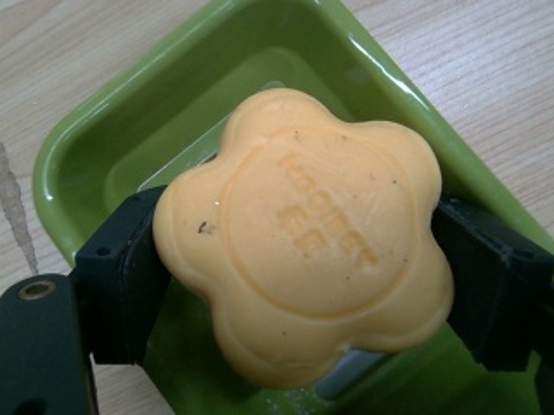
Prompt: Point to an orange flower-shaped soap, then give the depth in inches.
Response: x=303, y=234, 2.6 inches

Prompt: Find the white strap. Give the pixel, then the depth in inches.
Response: This image doesn't seem to have a white strap in it.

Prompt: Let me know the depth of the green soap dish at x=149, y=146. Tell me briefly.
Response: About 4.6 inches from the camera.

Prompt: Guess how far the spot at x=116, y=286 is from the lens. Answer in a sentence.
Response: The spot at x=116, y=286 sits about 2.6 inches away.

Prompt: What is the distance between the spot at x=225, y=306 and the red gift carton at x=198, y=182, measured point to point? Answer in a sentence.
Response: I can't see the red gift carton here.

